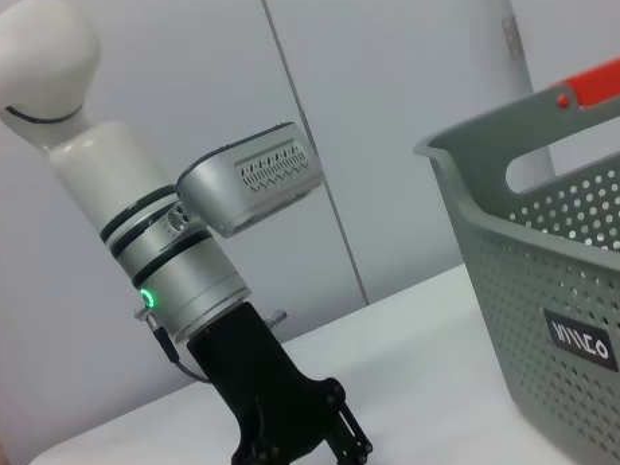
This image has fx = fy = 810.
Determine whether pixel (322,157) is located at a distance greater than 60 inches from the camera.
No

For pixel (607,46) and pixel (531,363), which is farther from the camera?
pixel (607,46)

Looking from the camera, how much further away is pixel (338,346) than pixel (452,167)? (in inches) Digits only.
12.0

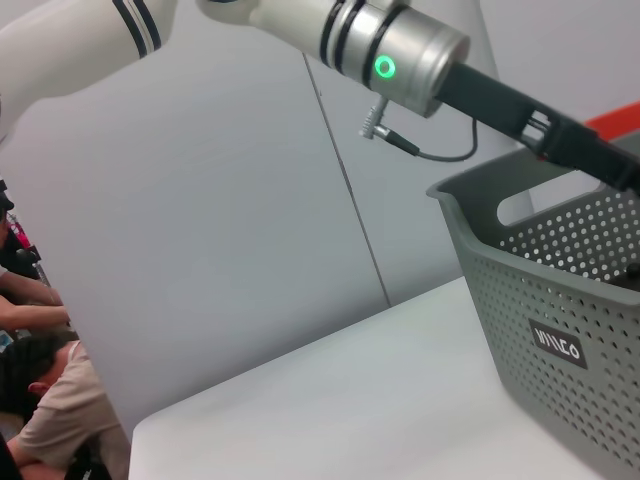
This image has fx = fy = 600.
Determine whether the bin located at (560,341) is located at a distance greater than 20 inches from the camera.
No

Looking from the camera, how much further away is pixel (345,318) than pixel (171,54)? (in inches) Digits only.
4.5

